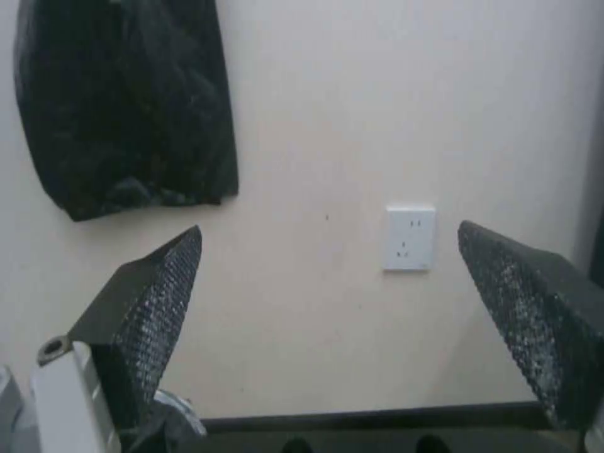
| width of the wall socket at (x=409, y=237) in scene | 0.102 m |
| camera range to the wall socket at (x=409, y=237) | 0.581 m |
